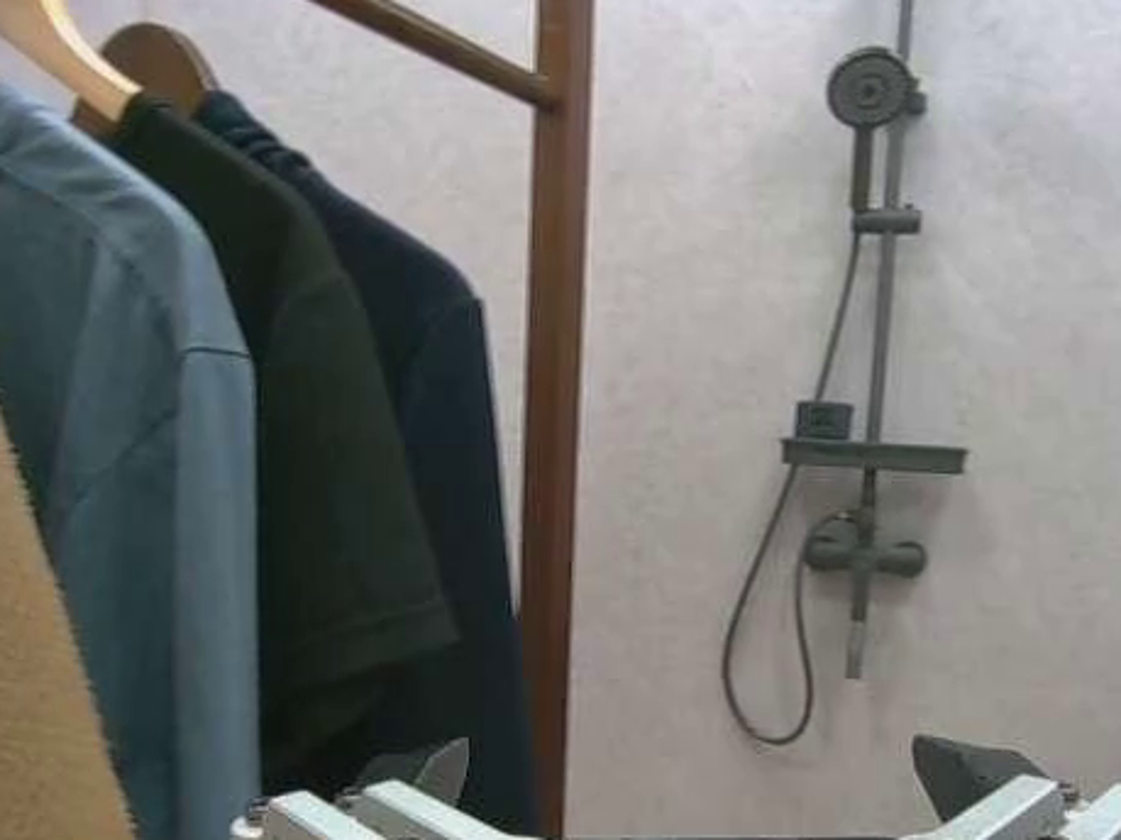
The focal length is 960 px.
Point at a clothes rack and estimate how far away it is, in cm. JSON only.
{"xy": [555, 89], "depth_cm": 80.7}
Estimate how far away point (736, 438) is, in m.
1.61
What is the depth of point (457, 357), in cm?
44.6
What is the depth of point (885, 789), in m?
1.60
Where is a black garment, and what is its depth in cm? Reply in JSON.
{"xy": [355, 606], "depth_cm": 37.7}
